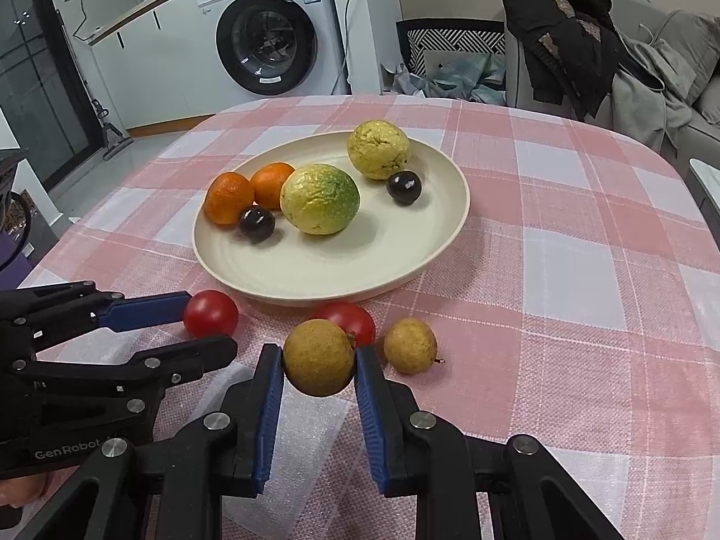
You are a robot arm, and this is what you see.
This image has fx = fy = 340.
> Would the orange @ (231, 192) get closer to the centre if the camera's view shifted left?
Yes
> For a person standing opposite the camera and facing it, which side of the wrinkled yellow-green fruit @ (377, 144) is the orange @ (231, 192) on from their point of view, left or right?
Right
